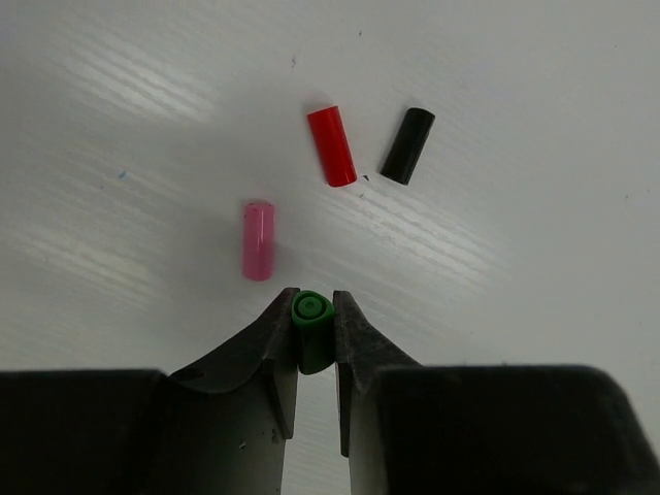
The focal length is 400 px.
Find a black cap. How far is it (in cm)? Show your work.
Pixel: (407, 145)
Endpoints: (393, 179), (424, 109)
Size in the image = √((424 − 393)² + (179 − 109)²) = 77 px
Physical size ≈ 3.0 cm
Distance = focal length × physical size ÷ size in the image = 400 × 3.0 ÷ 77 = 15.6 cm
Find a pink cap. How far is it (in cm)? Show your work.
Pixel: (258, 240)
Endpoints: (257, 281), (259, 201)
Size in the image = √((259 − 257)² + (281 − 201)²) = 80 px
Physical size ≈ 3.3 cm
Distance = focal length × physical size ÷ size in the image = 400 × 3.3 ÷ 80 = 16.5 cm
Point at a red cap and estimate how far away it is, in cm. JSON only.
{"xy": [332, 145], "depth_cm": 15.8}
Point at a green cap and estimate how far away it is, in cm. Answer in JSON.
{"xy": [311, 316], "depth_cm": 11.5}
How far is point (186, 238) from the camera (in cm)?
16.0
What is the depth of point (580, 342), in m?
0.225
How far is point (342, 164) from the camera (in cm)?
16.1
